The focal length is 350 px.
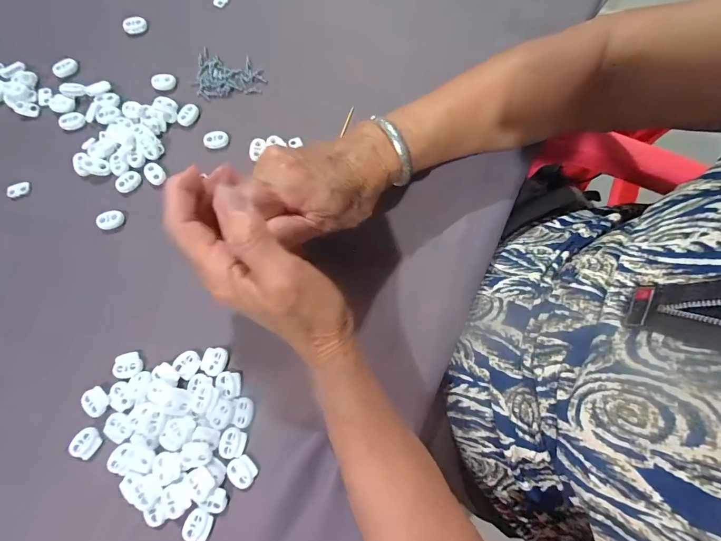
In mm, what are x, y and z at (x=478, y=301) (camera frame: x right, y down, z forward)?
(108, 28, 318)

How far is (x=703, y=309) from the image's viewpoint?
6.98 inches

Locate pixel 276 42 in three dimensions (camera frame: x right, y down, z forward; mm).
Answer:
(-124, -338, 519)

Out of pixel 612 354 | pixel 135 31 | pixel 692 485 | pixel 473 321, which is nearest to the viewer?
pixel 692 485

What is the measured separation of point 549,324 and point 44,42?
0.716 metres

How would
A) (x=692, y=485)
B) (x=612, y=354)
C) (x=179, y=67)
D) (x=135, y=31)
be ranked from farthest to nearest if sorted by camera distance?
(x=179, y=67)
(x=135, y=31)
(x=612, y=354)
(x=692, y=485)

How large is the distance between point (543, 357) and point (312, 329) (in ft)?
0.556

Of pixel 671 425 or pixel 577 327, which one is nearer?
pixel 671 425

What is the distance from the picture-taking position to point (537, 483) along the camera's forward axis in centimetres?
26.7

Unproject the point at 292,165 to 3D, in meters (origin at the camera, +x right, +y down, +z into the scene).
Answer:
(-0.041, -0.064, 0.212)

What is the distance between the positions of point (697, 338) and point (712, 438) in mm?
47

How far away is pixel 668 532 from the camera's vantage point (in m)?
0.160

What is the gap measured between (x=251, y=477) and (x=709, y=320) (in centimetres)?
30.2

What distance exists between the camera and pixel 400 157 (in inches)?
9.99

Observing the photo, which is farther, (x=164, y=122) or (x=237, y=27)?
(x=237, y=27)

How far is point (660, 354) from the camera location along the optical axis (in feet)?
0.605

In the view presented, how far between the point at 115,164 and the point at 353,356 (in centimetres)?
28.2

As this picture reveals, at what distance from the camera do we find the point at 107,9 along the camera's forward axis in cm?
47.6

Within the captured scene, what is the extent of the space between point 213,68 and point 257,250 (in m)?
0.265

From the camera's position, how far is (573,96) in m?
0.276

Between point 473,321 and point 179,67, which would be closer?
point 473,321

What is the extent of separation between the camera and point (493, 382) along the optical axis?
11.30 inches

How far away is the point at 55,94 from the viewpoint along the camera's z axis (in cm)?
33.0
